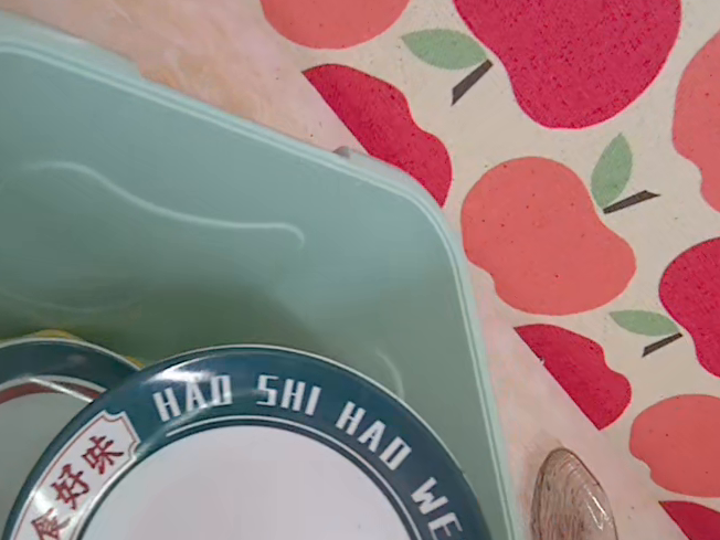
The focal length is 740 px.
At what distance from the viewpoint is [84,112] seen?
0.800 ft

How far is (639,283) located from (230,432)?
0.593 metres

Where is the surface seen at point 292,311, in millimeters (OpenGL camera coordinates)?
(-39, -23, -401)

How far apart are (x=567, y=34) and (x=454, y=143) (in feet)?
0.400

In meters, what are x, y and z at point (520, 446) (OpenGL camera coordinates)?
(0.153, -0.164, -0.722)

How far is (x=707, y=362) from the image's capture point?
804mm

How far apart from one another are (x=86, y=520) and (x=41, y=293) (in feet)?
0.428

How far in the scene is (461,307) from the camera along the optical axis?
14.32 inches

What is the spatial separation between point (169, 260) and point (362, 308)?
0.106 meters

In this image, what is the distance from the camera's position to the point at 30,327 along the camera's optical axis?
353mm

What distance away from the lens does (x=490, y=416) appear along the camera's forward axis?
34.0 cm

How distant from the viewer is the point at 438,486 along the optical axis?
0.899 ft

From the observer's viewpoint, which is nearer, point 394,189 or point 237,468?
point 237,468

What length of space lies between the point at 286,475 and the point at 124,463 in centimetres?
5.8

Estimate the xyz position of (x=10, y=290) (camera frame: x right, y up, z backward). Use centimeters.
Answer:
(-15.7, -0.9, -32.0)

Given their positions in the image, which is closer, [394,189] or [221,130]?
[221,130]

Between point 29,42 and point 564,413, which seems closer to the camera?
point 29,42

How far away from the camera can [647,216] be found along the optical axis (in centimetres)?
71.2

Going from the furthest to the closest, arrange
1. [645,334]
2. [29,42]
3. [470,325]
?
[645,334], [470,325], [29,42]

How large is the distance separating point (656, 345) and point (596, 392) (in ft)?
0.295

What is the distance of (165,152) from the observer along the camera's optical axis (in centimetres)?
27.5

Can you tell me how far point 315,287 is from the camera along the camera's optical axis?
38.6cm

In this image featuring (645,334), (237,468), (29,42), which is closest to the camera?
(29,42)
